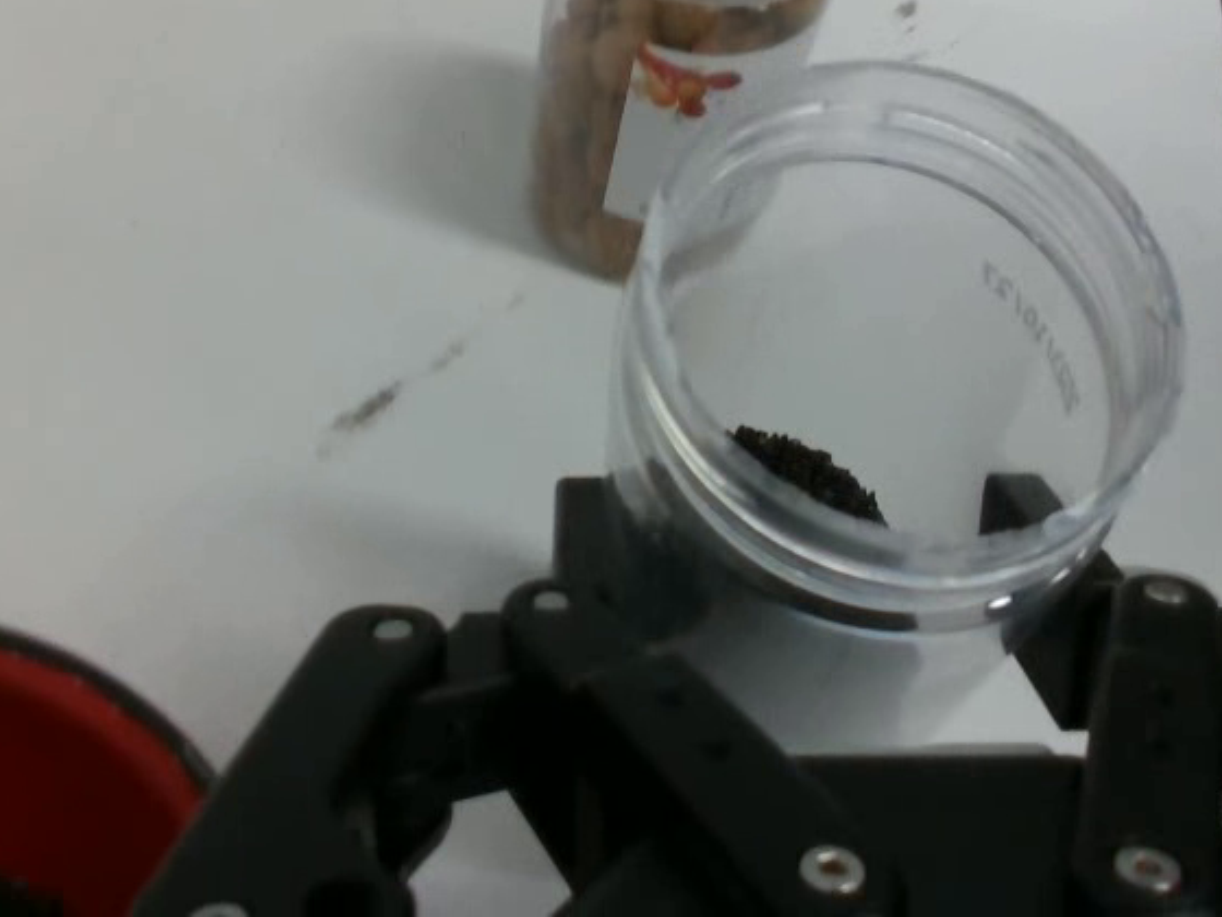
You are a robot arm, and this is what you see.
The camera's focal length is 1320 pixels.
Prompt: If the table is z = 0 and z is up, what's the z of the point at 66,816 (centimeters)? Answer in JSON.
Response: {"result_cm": 2.9}

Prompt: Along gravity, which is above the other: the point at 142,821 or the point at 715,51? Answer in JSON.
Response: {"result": "point at 715,51"}

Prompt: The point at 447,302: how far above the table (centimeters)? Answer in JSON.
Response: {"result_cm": 0.0}

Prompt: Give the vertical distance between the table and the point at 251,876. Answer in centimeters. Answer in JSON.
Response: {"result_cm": 18.9}

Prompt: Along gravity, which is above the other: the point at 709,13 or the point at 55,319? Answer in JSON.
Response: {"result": "point at 709,13"}

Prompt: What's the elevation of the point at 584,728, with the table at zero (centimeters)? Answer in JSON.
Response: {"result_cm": 17.7}

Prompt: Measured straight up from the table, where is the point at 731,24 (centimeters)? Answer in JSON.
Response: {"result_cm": 9.9}

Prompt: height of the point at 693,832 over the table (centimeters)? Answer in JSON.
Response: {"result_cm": 19.4}

